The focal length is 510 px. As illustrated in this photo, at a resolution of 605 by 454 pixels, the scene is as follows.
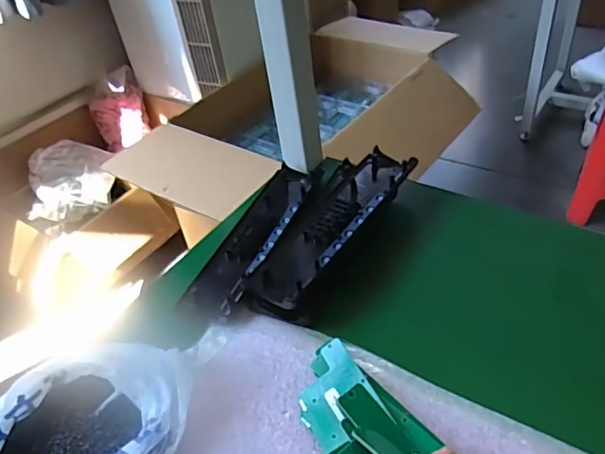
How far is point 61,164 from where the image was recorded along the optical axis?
1.754 meters

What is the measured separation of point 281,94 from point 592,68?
4.011 feet

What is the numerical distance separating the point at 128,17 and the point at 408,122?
1.033m

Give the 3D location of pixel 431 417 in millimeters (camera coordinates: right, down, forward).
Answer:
(99, 145, 384)

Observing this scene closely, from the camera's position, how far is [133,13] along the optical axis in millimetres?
1764

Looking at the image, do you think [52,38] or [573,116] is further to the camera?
[573,116]

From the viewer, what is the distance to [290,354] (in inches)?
17.59

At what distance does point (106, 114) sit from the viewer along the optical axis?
6.285 feet

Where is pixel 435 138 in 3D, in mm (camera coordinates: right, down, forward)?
(385, -256, 1453)

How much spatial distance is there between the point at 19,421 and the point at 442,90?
1472 mm

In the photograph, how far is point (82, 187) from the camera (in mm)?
1721

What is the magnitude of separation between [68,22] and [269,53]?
1.346m

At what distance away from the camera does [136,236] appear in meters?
1.676

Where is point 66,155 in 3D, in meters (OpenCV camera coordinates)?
(-0.790, -0.240, 1.754)

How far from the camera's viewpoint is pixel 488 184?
2.023 m

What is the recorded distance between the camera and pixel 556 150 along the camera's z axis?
204.8cm

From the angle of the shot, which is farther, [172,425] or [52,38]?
[52,38]

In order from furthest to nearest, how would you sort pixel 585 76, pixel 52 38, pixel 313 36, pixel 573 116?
pixel 573 116
pixel 313 36
pixel 52 38
pixel 585 76

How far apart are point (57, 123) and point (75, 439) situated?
167.5cm

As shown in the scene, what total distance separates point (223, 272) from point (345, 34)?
1.575m

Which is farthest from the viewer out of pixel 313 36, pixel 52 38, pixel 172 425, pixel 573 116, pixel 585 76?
pixel 573 116

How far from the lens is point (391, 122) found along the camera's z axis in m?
1.437
